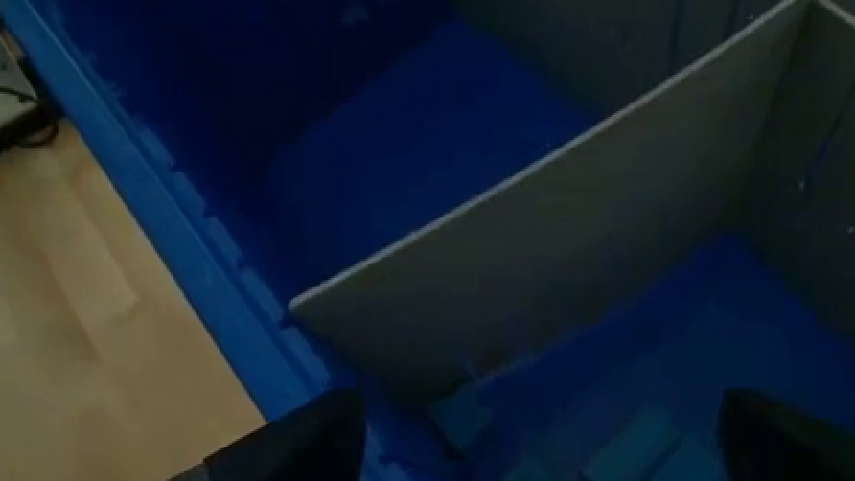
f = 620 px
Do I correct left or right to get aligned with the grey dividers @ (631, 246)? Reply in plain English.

Relative to the gripper, the grey dividers @ (631, 246) are on the right.

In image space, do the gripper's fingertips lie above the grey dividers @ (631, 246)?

No.

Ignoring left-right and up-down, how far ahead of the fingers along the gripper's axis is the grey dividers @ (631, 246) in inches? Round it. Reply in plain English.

In the pointing direction, the distance still to close between the jaws and the grey dividers @ (631, 246) is 9 in.

